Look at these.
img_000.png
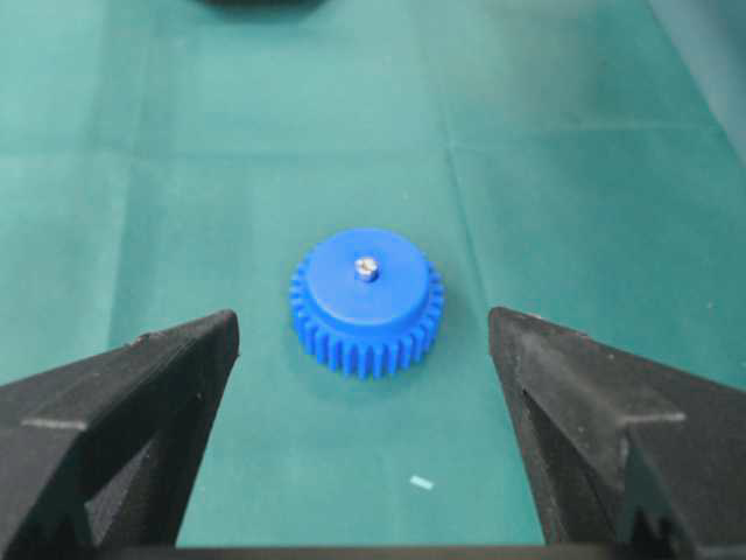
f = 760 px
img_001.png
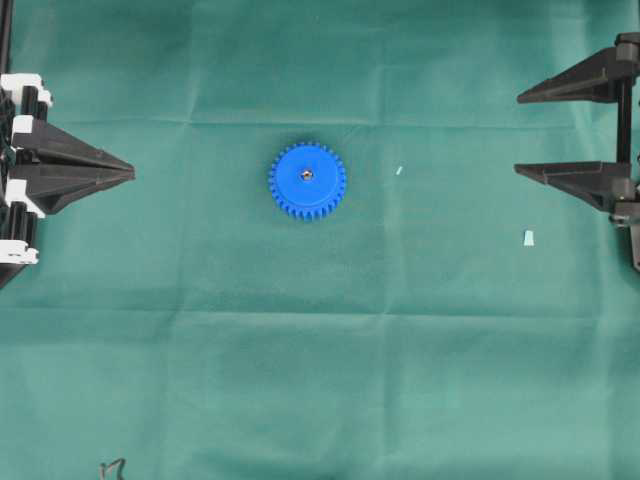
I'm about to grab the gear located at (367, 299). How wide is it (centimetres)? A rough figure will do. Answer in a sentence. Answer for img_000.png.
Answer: I'd estimate 9 centimetres.
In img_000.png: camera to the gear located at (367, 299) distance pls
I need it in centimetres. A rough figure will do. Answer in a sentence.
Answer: That's 42 centimetres.
